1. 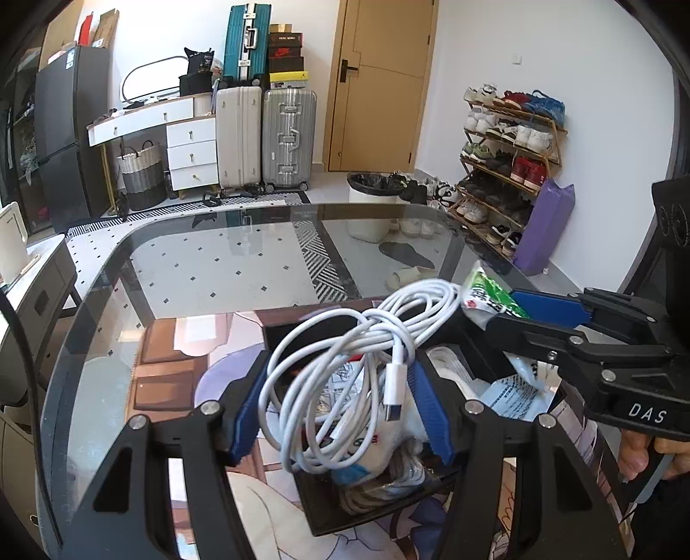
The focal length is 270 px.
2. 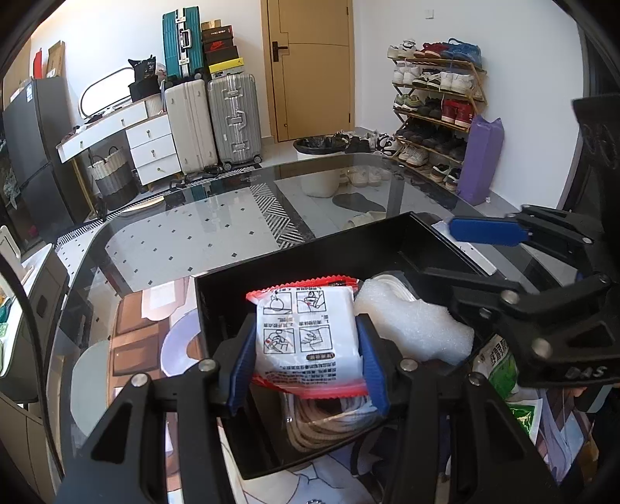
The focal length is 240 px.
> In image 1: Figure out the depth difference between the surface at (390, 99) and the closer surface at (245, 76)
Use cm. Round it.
approximately 73 centimetres
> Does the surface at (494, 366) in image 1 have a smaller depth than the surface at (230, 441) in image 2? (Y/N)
N
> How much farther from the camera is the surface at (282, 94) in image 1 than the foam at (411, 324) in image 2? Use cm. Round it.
116 centimetres
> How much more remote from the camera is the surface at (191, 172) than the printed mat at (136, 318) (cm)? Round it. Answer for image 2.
approximately 138 centimetres
